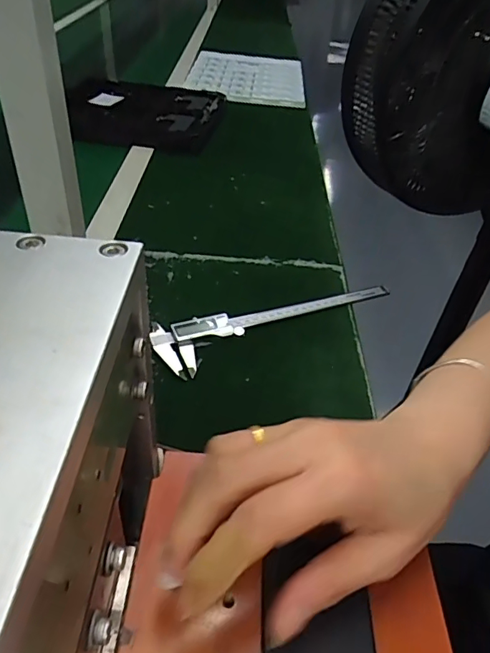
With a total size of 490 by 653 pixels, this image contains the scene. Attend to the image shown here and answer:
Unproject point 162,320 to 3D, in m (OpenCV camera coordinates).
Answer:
(-0.087, -0.006, 0.520)

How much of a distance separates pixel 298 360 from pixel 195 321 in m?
0.11

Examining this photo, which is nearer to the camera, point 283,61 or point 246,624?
point 246,624

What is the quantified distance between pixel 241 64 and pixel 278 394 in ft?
3.68

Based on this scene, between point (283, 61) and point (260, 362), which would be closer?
point (260, 362)

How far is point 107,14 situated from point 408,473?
7.612ft

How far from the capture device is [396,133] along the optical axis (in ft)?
1.86

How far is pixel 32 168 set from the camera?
439mm

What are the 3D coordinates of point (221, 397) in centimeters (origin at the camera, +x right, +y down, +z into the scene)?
(-2.2, 6.6, 45.7)

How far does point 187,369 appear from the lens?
464 millimetres

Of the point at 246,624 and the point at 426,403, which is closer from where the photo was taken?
the point at 246,624

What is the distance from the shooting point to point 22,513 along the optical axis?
10.2cm

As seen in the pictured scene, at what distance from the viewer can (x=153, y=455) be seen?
26.6 cm

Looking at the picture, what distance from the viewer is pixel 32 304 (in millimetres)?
151

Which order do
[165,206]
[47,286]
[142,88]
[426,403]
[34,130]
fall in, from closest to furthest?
[47,286]
[426,403]
[34,130]
[165,206]
[142,88]

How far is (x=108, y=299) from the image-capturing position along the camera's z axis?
157 mm

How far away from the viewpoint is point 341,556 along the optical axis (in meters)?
0.20

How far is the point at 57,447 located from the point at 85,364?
27 mm

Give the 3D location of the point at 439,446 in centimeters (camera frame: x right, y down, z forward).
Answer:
(9.0, 5.6, 22.9)

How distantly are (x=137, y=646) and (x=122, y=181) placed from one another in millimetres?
663

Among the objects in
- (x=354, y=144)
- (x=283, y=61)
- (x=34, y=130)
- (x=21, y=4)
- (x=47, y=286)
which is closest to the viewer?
(x=47, y=286)

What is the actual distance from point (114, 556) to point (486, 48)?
609mm

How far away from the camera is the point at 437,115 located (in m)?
0.57
